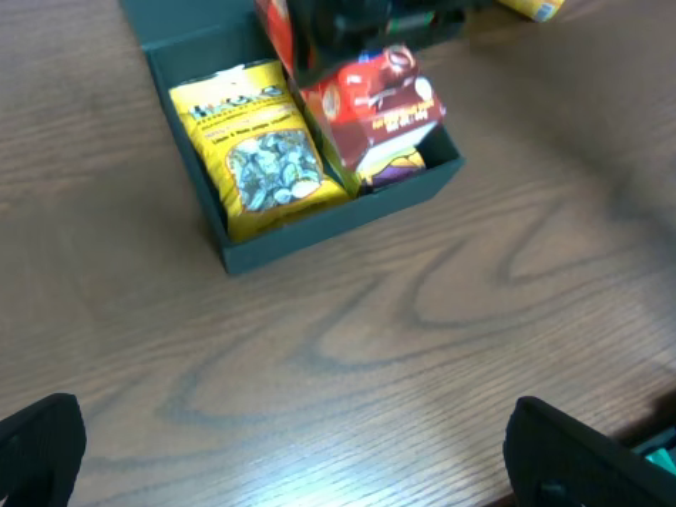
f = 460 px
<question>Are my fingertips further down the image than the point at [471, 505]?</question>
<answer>No.</answer>
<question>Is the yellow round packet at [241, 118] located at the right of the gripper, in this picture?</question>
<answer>No.</answer>
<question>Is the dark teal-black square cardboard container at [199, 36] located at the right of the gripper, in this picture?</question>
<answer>No.</answer>
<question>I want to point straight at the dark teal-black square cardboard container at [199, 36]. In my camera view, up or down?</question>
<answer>up</answer>
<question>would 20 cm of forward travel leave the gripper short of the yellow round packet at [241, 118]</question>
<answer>Yes.</answer>
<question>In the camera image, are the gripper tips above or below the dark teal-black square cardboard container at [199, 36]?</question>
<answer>Below.</answer>
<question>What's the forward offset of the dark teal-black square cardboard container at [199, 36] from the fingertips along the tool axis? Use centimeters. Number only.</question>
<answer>34.5</answer>
